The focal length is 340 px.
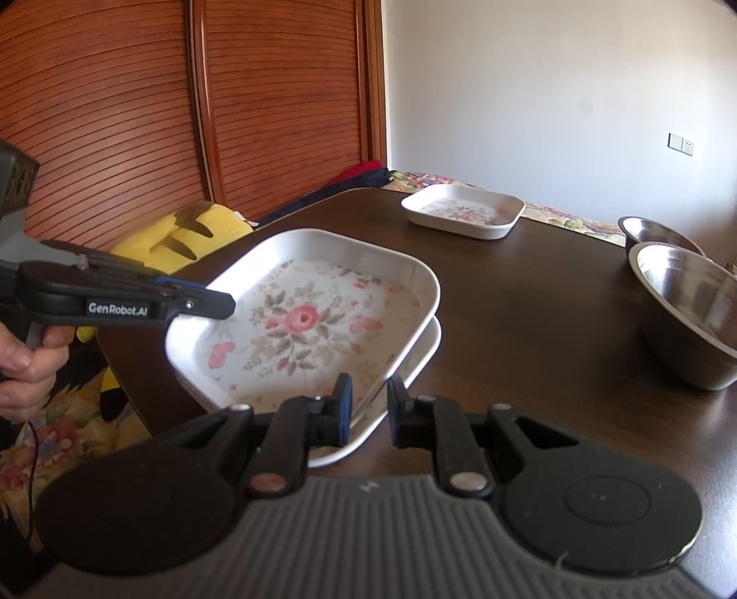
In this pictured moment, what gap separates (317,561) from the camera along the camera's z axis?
0.038m

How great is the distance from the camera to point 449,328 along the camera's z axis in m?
0.256

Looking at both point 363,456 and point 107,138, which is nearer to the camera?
point 363,456

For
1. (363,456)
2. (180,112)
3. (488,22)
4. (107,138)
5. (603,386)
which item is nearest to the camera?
(363,456)

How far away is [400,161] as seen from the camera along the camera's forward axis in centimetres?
228.0

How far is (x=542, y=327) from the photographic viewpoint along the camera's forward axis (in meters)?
0.250

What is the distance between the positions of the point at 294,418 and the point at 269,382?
0.088m

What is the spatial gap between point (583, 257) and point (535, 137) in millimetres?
1750

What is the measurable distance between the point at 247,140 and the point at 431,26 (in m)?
1.657

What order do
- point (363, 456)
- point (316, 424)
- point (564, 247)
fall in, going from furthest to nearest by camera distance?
point (564, 247) > point (363, 456) > point (316, 424)

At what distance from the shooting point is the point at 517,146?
5.748ft

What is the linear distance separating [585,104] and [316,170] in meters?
1.536

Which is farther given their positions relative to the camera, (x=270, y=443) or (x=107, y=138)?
(x=107, y=138)

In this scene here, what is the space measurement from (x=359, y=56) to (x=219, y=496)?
1.398m

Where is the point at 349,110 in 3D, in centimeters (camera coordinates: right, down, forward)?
(-8.8, -72.3, 114.0)

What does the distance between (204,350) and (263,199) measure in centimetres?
90.1

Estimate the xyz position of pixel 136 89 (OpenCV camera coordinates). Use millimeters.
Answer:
(-560, -506, 540)

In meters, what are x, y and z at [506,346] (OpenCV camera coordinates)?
(0.098, 0.032, 0.235)

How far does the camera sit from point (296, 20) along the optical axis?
0.780 meters

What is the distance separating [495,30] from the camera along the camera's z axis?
1418 millimetres

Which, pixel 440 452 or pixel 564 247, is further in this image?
pixel 564 247

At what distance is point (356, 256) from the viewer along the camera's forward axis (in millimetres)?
214

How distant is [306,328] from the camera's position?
0.190 meters
